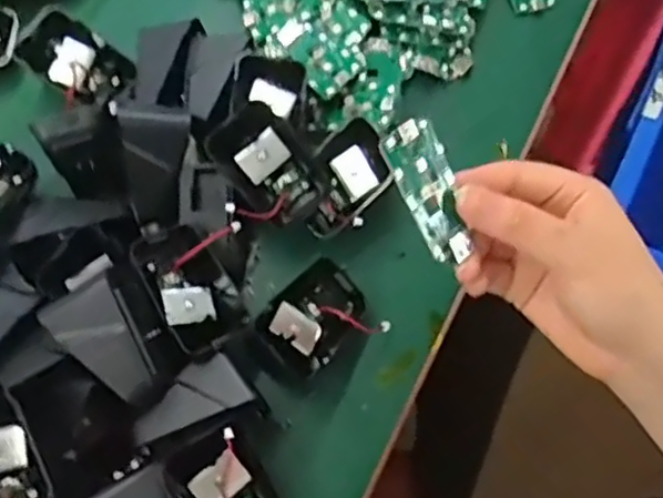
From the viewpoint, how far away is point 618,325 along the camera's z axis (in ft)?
1.071

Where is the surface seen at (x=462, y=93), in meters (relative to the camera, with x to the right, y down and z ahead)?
(0.101, -0.120, 0.564)

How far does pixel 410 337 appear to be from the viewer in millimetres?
429

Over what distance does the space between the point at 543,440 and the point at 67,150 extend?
36.7 centimetres

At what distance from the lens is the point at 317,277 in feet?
1.373

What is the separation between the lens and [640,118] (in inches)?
24.40

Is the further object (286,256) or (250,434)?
(286,256)

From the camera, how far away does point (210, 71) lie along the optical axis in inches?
17.27

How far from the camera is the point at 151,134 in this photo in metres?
0.398

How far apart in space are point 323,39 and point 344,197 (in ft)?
0.344

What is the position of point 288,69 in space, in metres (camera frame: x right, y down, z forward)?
(-0.025, -0.104, 0.426)

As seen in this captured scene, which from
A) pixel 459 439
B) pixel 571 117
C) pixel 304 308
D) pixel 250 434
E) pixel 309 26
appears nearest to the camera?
pixel 250 434

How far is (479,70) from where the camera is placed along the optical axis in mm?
546

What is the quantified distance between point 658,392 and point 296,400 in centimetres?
18.8

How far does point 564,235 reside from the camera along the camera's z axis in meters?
0.325

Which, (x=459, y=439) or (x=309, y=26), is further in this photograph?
(x=459, y=439)

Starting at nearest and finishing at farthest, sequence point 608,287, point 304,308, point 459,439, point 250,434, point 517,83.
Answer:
point 608,287, point 250,434, point 304,308, point 517,83, point 459,439

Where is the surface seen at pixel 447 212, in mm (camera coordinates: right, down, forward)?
(51, -16, 325)

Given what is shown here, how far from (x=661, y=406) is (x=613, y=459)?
14.3cm

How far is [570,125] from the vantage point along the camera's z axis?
1161 mm

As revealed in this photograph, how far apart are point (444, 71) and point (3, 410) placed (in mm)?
327

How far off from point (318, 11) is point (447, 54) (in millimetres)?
89

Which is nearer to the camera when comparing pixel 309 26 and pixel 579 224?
pixel 579 224
